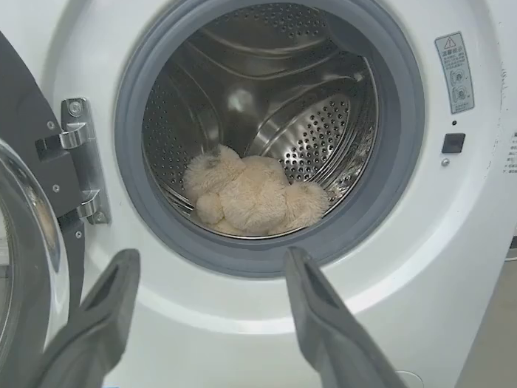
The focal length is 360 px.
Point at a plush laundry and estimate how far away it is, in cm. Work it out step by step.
Position in the image: (250, 196)
Edge pixels: (183, 179), (324, 214)
Size in pixels = √((324 - 183)² + (214 - 179)²) = 145 px
Physical size ≈ 21.1 cm
Depth = focal length · physical size / size in pixels = 360 · 21.1 / 145 = 52.4 cm
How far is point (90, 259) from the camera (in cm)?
44.7
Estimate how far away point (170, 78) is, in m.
0.443
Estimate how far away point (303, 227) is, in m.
0.537
